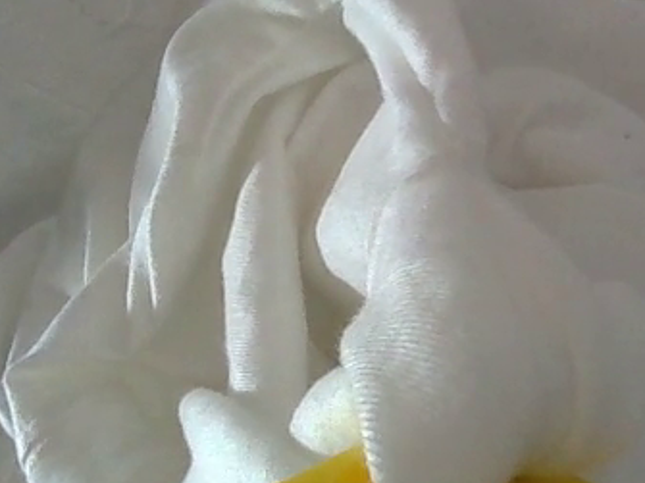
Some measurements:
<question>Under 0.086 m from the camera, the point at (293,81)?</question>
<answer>No.</answer>
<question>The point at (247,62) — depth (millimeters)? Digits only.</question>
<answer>180</answer>
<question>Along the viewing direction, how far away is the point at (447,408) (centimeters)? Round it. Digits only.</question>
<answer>7</answer>
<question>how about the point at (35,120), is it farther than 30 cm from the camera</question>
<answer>Yes.</answer>
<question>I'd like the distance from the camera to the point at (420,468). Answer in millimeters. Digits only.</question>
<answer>66</answer>
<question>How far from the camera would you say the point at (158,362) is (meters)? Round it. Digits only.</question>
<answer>0.21</answer>
